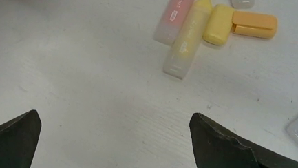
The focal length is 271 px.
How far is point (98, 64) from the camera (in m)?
0.29
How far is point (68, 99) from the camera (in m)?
0.29
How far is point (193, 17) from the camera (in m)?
0.28
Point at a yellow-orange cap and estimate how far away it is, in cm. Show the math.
Position in the image: (252, 25)
Edge pixels: (232, 21), (277, 28)
Span in the image = √((277 − 232)² + (28 − 21)²) = 46 px
Real span ≈ 4.3 cm
Depth = focal length × real span / span in the image = 271 × 4.3 / 46 = 25.3 cm
